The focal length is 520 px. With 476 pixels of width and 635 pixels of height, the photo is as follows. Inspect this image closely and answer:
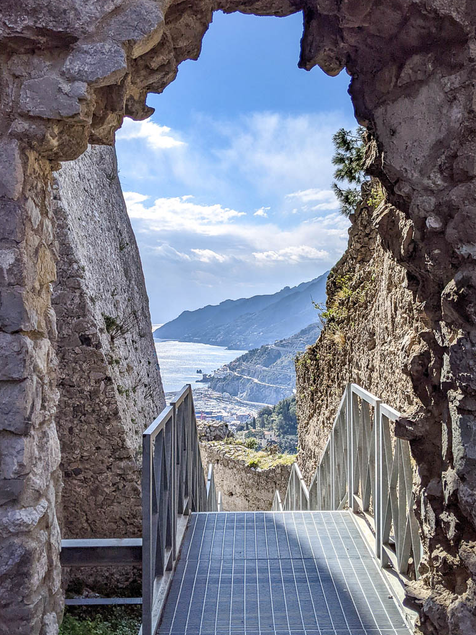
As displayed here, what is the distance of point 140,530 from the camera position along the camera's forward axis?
4891mm

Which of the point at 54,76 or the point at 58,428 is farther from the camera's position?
the point at 58,428

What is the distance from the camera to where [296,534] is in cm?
343

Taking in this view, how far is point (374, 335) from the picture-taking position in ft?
13.0

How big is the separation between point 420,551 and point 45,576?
1.69 m

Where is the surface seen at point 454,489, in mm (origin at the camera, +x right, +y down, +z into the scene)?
(713, 566, 1667)

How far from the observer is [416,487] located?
2117 millimetres

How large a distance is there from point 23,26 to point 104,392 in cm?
352

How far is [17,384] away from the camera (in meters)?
1.72

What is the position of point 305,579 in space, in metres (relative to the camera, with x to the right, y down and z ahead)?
(0.37, 1.44, 2.79)

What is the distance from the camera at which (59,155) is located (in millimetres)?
1949

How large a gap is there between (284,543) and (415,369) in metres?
1.90

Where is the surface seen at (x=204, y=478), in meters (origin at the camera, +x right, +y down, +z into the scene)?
(-0.39, 1.87, 5.98)

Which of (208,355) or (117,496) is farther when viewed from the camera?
(208,355)

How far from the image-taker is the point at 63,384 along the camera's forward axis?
4776mm

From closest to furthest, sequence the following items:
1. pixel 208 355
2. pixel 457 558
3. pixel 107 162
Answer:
pixel 457 558 → pixel 107 162 → pixel 208 355

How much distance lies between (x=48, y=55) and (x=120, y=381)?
3772mm

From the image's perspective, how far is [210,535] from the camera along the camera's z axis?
3.52 metres

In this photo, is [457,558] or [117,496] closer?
[457,558]

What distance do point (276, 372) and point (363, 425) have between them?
17993 millimetres

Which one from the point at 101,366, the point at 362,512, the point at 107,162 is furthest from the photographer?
the point at 107,162

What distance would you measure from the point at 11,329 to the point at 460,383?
1474mm

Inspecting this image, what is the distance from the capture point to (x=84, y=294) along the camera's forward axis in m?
4.67
